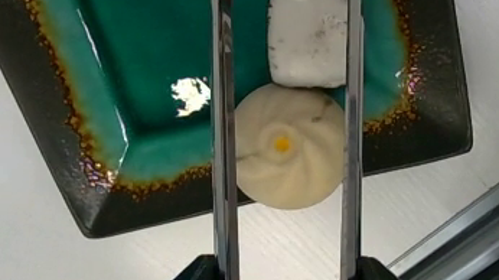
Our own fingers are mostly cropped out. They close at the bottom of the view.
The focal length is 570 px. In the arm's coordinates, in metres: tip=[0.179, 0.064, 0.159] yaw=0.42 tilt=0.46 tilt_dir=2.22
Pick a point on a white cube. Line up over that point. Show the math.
White cube: at (309, 36)
Where the gripper would land: (316, 144)
Gap right in the image: about -0.004 m
Gap up in the image: about 0.043 m
Image right, in the arm's axes = (cos(yaw), sin(yaw)) = (cos(0.42), sin(0.42)) = (0.913, 0.408)
Image up, in the arm's axes = (-sin(yaw), cos(yaw)) = (-0.408, 0.913)
Move = gap right * image right + gap up * image up = -0.004 * (0.913, 0.408) + 0.043 * (-0.408, 0.913) = (-0.021, 0.038) m
Target = tip + move = (0.179, 0.064) + (-0.021, 0.038) = (0.158, 0.102) m
Distance to move = sqrt((-0.021)^2 + 0.038^2) = 0.043 m
Already lined up (within 0.02 m)? 0.043 >= 0.02, so no
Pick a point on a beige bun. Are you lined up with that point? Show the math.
Beige bun: at (286, 146)
Where the gripper would land: (316, 144)
Gap right in the image: about -0.012 m
Gap up in the image: about -0.001 m
Image right, in the arm's axes = (cos(yaw), sin(yaw)) = (cos(0.42), sin(0.42)) = (0.913, 0.408)
Image up, in the arm's axes = (-sin(yaw), cos(yaw)) = (-0.408, 0.913)
Move = gap right * image right + gap up * image up = -0.012 * (0.913, 0.408) + (-0.001) * (-0.408, 0.913) = (-0.011, -0.006) m
Target = tip + move = (0.179, 0.064) + (-0.011, -0.006) = (0.168, 0.058) m
Distance to move = sqrt((-0.011)^2 + (-0.006)^2) = 0.013 m
Lined up (within 0.02 m)? 0.013 < 0.02, so yes
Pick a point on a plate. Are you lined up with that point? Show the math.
Plate: at (130, 5)
Where the gripper would land: (316, 144)
Gap right in the image: about -0.090 m
Gap up in the image: about 0.054 m
Image right, in the arm's axes = (cos(yaw), sin(yaw)) = (cos(0.42), sin(0.42)) = (0.913, 0.408)
Image up, in the arm's axes = (-sin(yaw), cos(yaw)) = (-0.408, 0.913)
Move = gap right * image right + gap up * image up = -0.090 * (0.913, 0.408) + 0.054 * (-0.408, 0.913) = (-0.104, 0.013) m
Target = tip + move = (0.179, 0.064) + (-0.104, 0.013) = (0.075, 0.077) m
Distance to move = sqrt((-0.104)^2 + 0.013^2) = 0.105 m
Lined up (within 0.02 m)? 0.105 >= 0.02, so no
